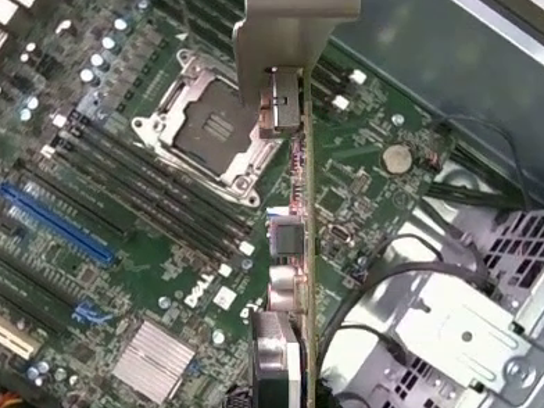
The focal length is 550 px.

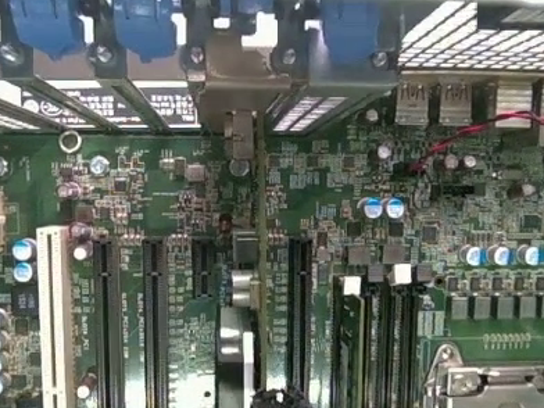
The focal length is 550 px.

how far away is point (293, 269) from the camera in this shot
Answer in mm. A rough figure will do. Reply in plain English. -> Close to 233 millimetres.
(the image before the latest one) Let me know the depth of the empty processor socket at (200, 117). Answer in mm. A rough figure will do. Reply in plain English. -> About 376 millimetres.
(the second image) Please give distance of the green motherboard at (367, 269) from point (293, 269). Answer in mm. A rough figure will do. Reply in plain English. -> It comes to 31 millimetres.
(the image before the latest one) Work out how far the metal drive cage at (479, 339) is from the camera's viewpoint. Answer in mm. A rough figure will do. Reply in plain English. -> That's 302 millimetres.
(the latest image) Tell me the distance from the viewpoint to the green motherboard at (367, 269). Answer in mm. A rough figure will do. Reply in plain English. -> I'd estimate 223 millimetres.
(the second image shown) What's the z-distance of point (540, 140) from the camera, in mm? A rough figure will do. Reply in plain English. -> I'd estimate 214 millimetres.
